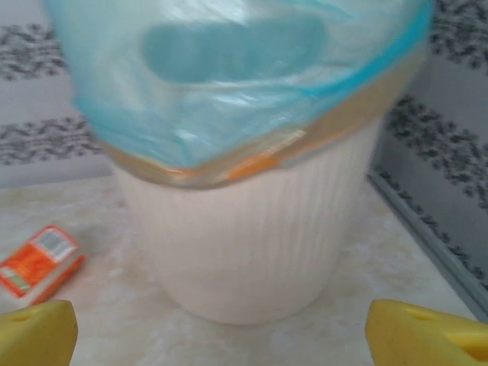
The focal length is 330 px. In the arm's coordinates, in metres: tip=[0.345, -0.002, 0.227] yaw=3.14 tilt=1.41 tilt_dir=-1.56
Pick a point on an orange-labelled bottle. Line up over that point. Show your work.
Orange-labelled bottle: at (34, 264)
Spot straight below the gripper: below the picture
Gap right in the picture ≈ -0.202 m
Gap up in the picture ≈ 0.177 m
Picture right, in the arm's axes = (cos(yaw), sin(yaw)) = (cos(3.14), sin(3.14)) = (-1.000, 0.002)
Picture up, in the arm's axes = (-sin(yaw), cos(yaw)) = (-0.002, -1.000)
Move = gap right × picture right + gap up × picture up = -0.202 × (-1.000, 0.002) + 0.177 × (-0.002, -1.000) = (0.202, -0.177) m
Target = tip + move = (0.345, -0.002) + (0.202, -0.177) = (0.547, -0.179) m
Length of the move = √(0.202² + (-0.177)²) = 0.269 m
Lined up to begin with (within 0.02 m)? 0.269 ≥ 0.02, so no
